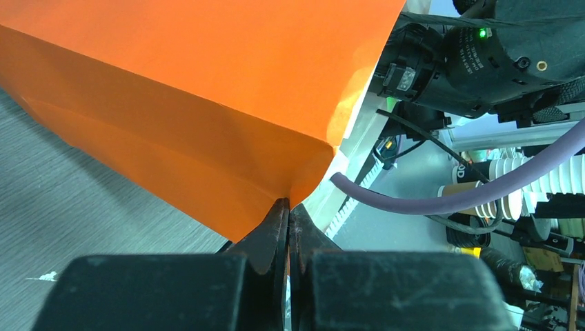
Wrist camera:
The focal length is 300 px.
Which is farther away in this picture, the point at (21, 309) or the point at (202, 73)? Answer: The point at (21, 309).
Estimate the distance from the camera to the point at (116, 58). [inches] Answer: 6 inches.
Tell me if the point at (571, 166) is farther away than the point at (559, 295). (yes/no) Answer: No.
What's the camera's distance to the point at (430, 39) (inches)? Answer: 7 inches.
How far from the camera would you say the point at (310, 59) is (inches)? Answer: 5 inches.
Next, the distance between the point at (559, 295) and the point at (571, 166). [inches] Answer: 123 inches.
